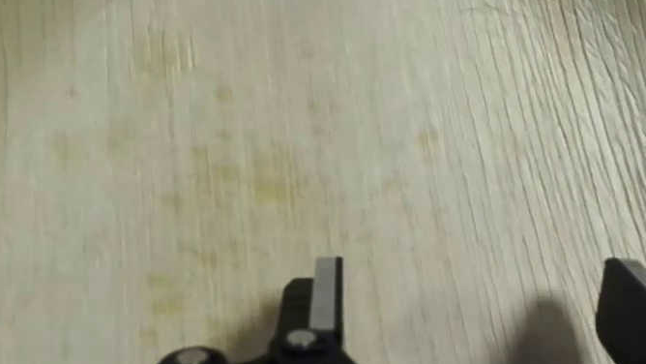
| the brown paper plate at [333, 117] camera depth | 191 millimeters |
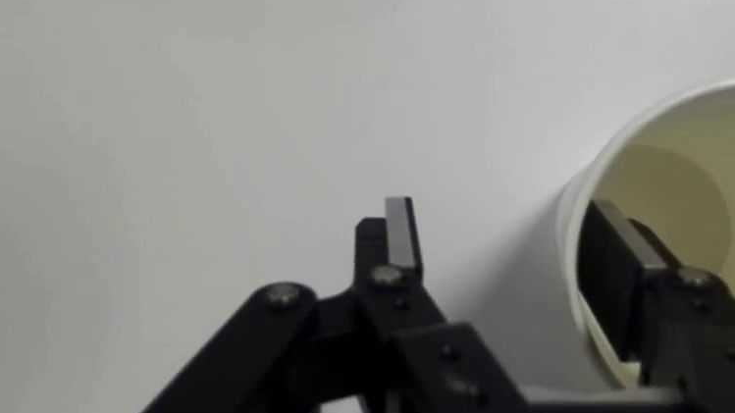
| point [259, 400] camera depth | 101 millimeters |
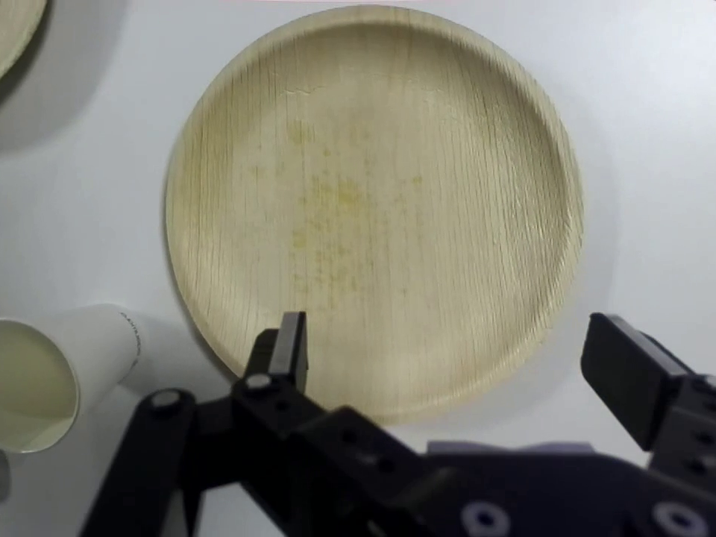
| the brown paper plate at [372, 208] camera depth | 330 millimeters |
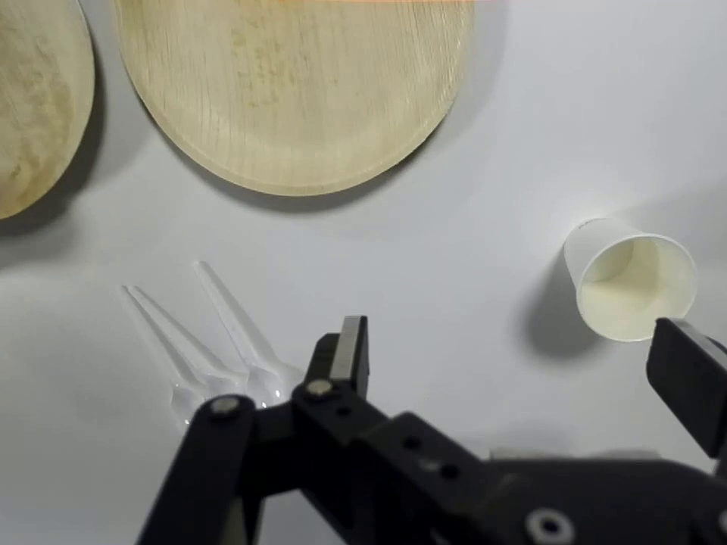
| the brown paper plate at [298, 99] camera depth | 415 millimeters |
